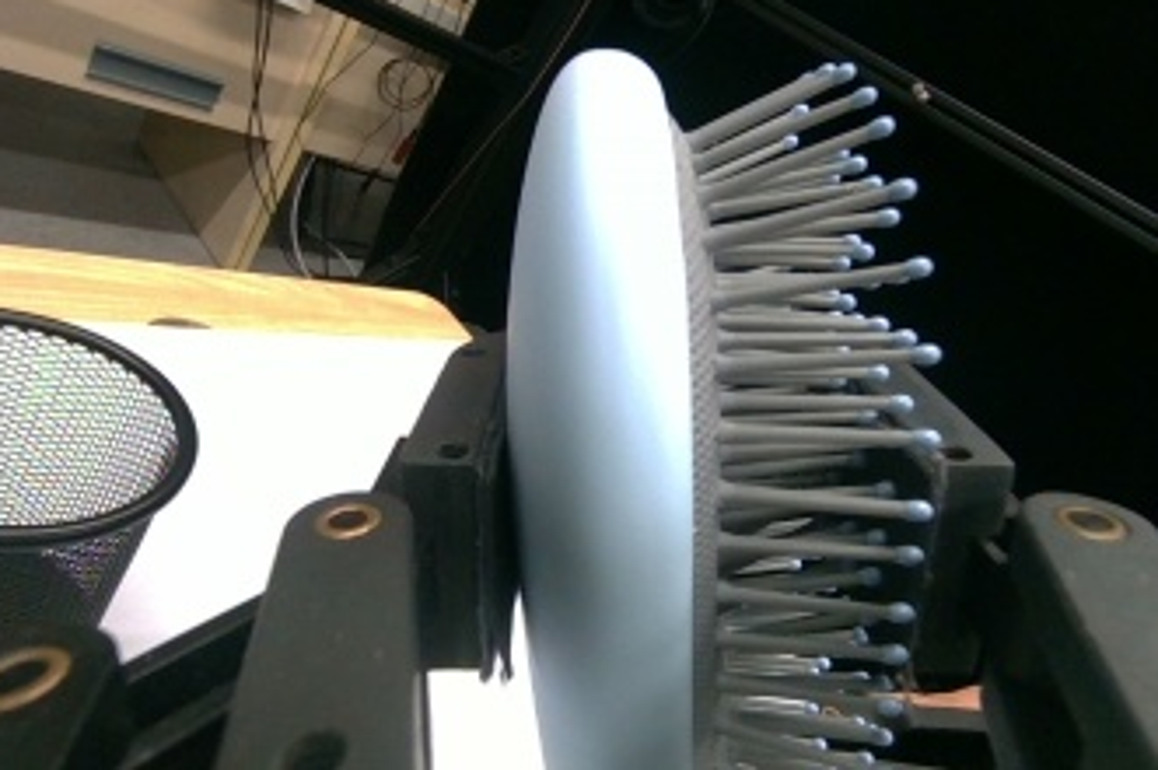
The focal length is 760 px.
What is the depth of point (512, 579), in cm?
8.7
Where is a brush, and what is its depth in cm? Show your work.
Position in the image: (725, 537)
Edges: (509, 409), (911, 409)
Size in pixels = 911 - 509 = 402 px
True size ≈ 4.5 cm
Distance = focal length × true size / size in pixels = 760 × 4.5 / 402 = 8.5 cm
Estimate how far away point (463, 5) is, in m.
1.613
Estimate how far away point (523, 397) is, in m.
0.079
